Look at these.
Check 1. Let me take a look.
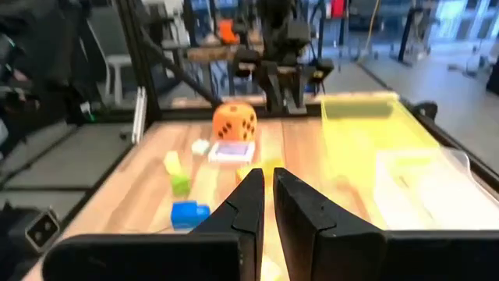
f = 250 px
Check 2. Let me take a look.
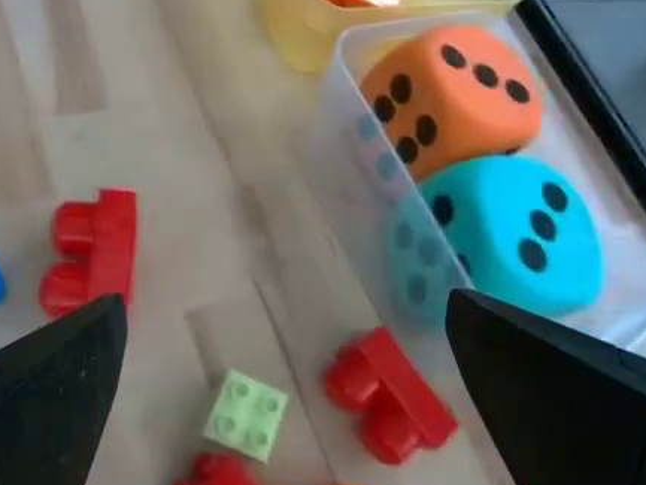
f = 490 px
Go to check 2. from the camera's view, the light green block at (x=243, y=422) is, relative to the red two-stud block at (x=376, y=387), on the left.
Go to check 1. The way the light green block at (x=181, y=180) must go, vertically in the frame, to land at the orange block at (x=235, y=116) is up.
